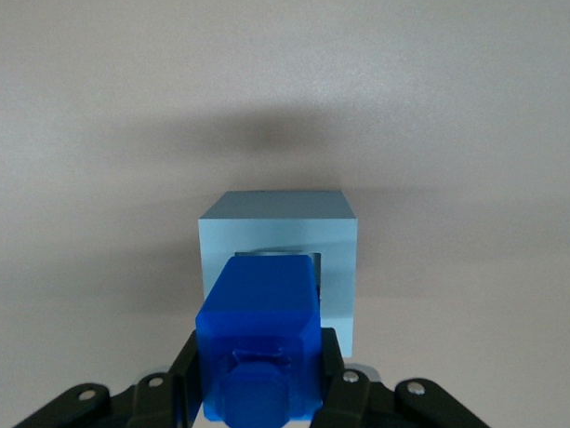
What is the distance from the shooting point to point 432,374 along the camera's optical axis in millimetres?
312

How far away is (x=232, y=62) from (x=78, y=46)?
4.45 inches

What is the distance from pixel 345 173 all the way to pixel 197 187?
0.115 metres

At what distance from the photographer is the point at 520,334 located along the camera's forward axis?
30.0 centimetres

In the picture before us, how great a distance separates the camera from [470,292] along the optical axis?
293 millimetres

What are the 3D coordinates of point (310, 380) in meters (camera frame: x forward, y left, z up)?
(0.131, -0.009, -0.061)

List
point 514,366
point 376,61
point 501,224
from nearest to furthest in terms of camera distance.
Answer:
point 376,61 < point 501,224 < point 514,366

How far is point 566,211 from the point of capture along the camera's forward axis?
0.897 ft

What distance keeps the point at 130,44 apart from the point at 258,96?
0.325 feet

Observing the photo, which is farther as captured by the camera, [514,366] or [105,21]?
[514,366]

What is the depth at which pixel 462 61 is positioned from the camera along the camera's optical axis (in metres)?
0.251

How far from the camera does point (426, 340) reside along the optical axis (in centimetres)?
30.5

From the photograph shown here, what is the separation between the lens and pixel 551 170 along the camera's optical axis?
266 millimetres

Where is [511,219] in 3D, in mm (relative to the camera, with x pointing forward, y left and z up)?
(277, -178, -4)

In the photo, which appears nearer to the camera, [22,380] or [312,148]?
[312,148]

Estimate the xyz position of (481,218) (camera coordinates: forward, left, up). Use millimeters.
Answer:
(277, -154, -3)

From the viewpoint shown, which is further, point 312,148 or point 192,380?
point 312,148

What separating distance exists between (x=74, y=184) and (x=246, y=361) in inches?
9.06

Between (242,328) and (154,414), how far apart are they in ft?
0.167

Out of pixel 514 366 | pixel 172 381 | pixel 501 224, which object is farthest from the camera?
pixel 514 366

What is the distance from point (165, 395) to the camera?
0.101 meters

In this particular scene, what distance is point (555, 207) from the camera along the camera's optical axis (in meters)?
0.273

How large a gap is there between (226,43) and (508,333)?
325 mm
